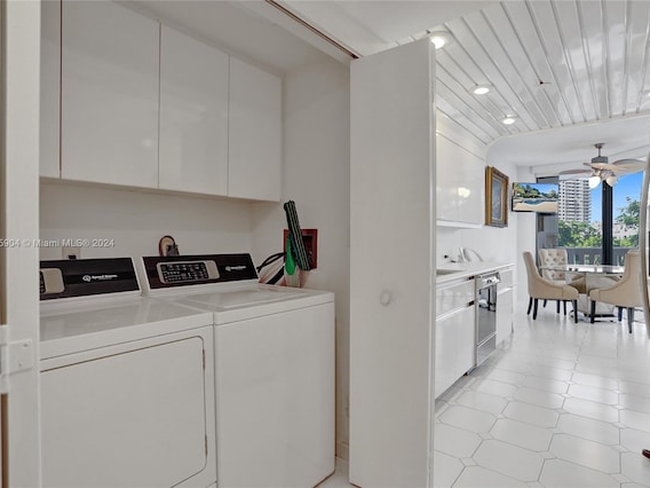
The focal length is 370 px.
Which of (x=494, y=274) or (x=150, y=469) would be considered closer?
(x=150, y=469)

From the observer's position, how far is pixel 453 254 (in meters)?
4.22

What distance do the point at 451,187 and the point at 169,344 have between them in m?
2.94

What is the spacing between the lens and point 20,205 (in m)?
0.78

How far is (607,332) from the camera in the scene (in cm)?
464

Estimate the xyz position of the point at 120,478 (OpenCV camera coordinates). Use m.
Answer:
(-0.63, 0.73, 1.16)

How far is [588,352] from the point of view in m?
3.87

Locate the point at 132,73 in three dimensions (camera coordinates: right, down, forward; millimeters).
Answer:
(-846, -747, 1640)

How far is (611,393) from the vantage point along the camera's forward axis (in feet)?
9.40

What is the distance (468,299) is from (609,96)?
2.18 m

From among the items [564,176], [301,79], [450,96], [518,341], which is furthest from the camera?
[564,176]

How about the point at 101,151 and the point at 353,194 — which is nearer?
the point at 101,151

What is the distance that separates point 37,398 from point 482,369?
348 centimetres

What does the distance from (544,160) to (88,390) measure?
7.26 m

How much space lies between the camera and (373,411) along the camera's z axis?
179 cm

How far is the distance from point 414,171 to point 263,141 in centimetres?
99

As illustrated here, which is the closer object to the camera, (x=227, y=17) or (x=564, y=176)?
(x=227, y=17)

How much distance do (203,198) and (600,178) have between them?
5622 millimetres

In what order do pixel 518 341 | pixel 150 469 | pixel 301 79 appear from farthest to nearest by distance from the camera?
pixel 518 341 > pixel 301 79 > pixel 150 469

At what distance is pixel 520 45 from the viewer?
2.30m

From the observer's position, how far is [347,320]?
2.05 m

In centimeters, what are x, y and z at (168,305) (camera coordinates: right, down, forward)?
(-66, 26, 157)

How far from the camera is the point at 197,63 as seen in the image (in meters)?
1.88
